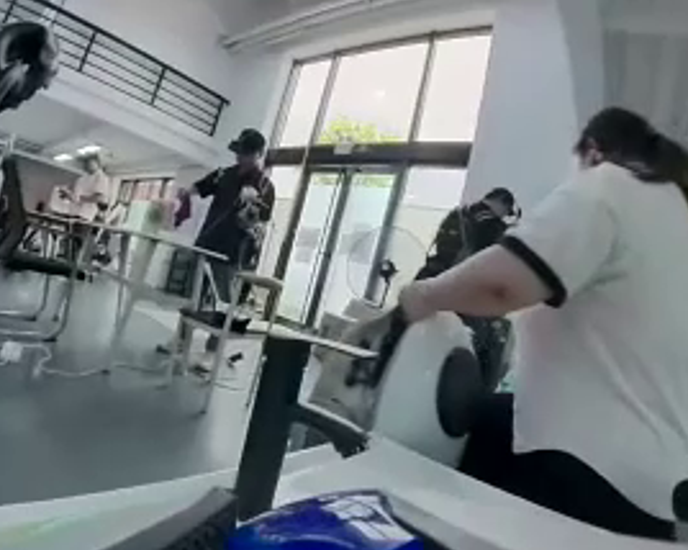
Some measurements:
camera-to-spot at (242, 497) distance: 0.3 meters.
the spot at (355, 60) distance from viewpoint: 5.7 meters.
the spot at (435, 394) depth: 0.7 meters.
distance camera to the spot at (340, 206): 5.3 meters.
